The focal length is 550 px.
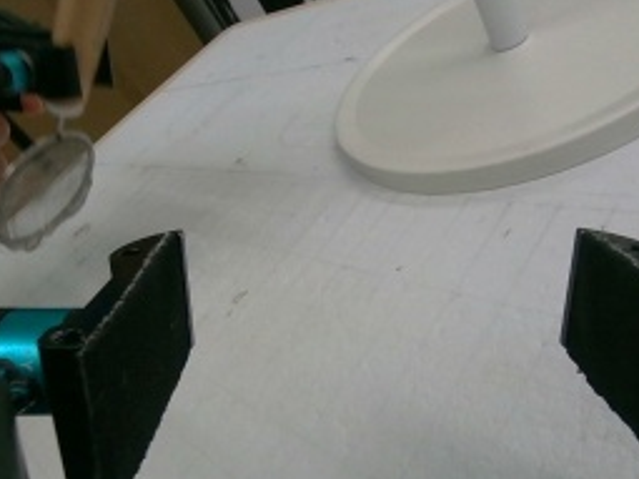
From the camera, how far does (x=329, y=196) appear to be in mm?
287

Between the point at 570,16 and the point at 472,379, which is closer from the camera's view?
the point at 472,379

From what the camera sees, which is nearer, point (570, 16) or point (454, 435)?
point (454, 435)

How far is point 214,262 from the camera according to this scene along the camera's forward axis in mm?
298

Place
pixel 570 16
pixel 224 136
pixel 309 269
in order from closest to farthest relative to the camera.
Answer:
1. pixel 309 269
2. pixel 570 16
3. pixel 224 136

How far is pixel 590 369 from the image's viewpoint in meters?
0.097

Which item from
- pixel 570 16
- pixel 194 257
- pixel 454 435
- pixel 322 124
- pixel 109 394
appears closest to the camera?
pixel 109 394

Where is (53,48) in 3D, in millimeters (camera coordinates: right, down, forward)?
(-113, -81, 231)

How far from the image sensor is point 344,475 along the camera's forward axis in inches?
6.56

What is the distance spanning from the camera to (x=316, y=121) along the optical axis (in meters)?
0.364

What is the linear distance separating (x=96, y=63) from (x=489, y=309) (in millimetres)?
205

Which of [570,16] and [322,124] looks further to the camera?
[322,124]

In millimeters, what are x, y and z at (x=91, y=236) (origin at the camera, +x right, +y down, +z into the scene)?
(-176, -2, 420)

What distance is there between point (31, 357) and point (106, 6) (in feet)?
0.693

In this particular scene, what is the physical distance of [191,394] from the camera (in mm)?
228

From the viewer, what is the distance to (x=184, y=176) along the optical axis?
41.3 centimetres

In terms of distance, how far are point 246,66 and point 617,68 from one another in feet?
1.273

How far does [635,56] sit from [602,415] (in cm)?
15.6

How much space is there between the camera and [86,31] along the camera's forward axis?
240 mm

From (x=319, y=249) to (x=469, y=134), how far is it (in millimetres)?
86

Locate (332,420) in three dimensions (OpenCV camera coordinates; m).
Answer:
(0.004, 0.061, 0.184)

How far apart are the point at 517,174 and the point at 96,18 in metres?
0.192

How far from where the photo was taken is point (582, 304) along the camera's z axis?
9.9cm
